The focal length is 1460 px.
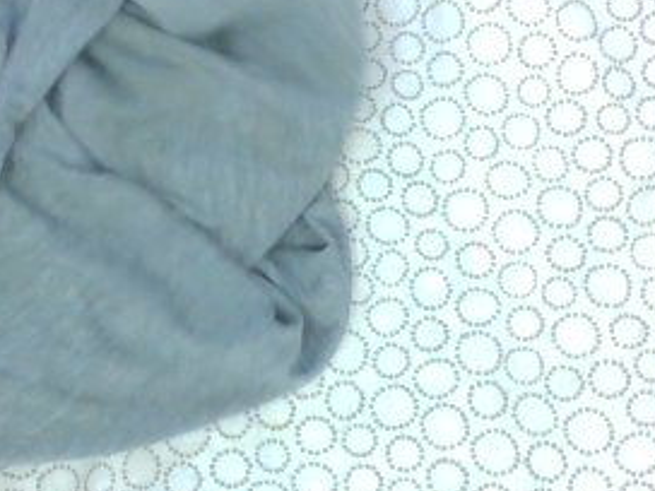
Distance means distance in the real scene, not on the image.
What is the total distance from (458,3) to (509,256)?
0.261 feet

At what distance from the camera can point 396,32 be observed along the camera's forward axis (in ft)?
1.487

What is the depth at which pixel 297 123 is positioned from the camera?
0.420 metres

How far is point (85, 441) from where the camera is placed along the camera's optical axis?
0.417 m

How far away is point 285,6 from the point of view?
40.9cm

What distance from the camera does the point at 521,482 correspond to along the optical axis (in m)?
0.447

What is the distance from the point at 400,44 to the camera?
453 mm

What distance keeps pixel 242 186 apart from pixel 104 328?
0.185ft

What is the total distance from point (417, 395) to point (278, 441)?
44 millimetres

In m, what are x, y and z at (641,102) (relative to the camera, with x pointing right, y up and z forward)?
(0.095, 0.044, 0.459)

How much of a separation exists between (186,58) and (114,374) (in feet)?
0.302

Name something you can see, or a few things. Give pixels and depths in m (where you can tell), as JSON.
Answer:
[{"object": "grey garment", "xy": [32, 143]}, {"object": "circle-patterned sheet", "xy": [646, 381], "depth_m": 0.452}]

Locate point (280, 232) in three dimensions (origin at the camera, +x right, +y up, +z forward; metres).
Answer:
(-0.014, 0.004, 0.424)

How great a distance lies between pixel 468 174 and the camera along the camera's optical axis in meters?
0.452

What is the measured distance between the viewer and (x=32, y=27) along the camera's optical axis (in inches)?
15.54
